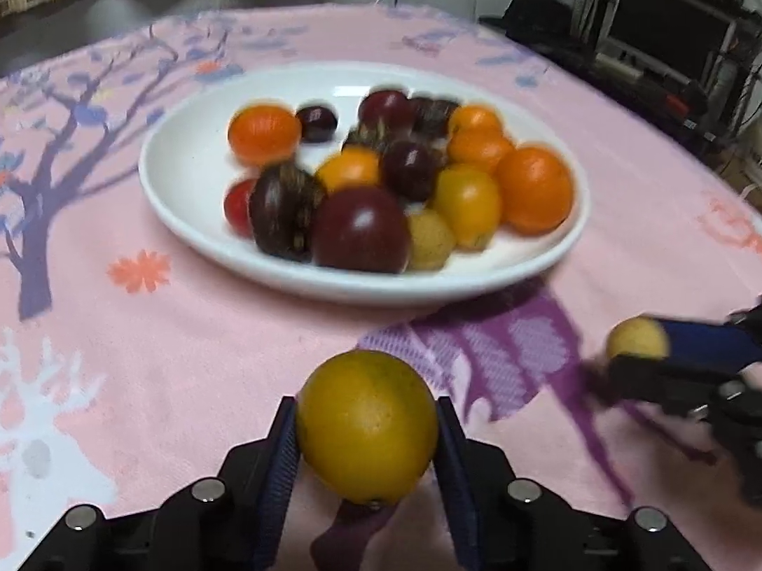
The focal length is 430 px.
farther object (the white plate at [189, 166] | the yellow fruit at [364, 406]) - The white plate.
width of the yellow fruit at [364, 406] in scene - 3.4 centimetres.
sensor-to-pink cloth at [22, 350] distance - 14.9 centimetres.
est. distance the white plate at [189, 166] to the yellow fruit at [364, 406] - 19.9 centimetres.
